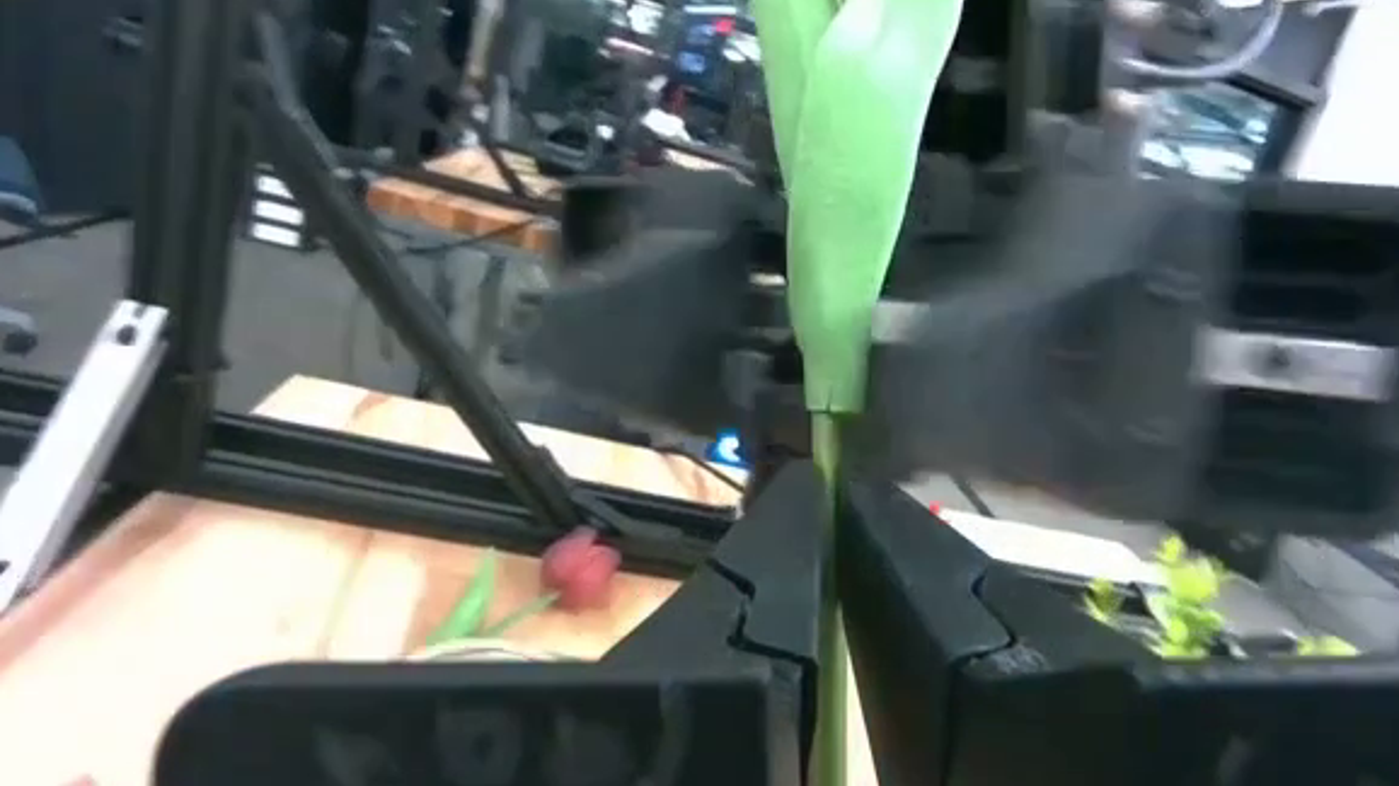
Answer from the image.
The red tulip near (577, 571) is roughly 4.5 cm across.
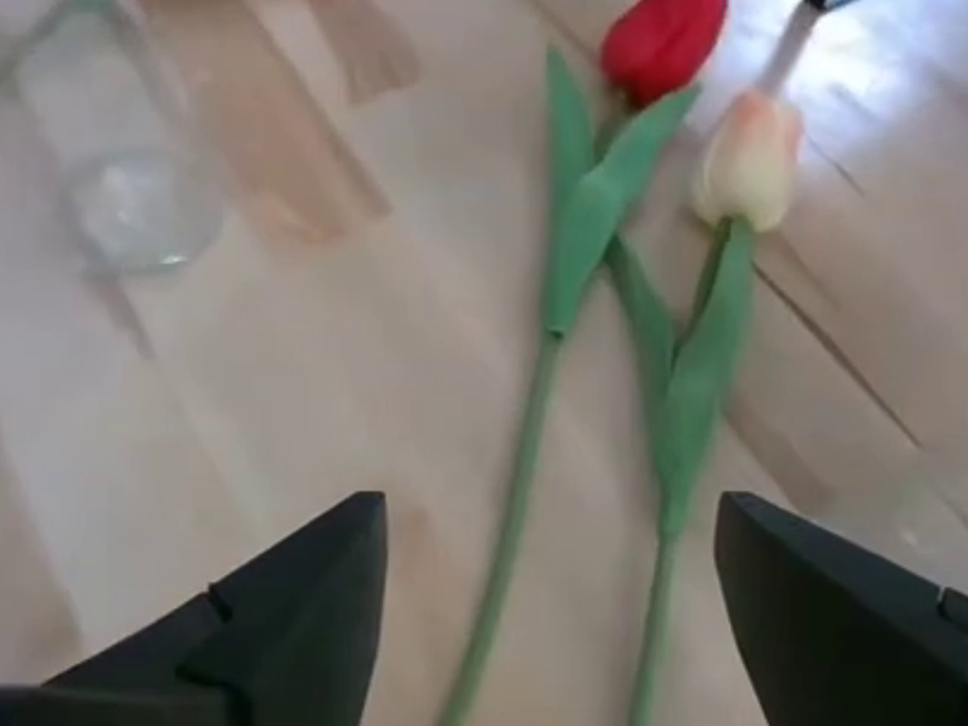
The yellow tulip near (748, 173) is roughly 2.8 cm across.
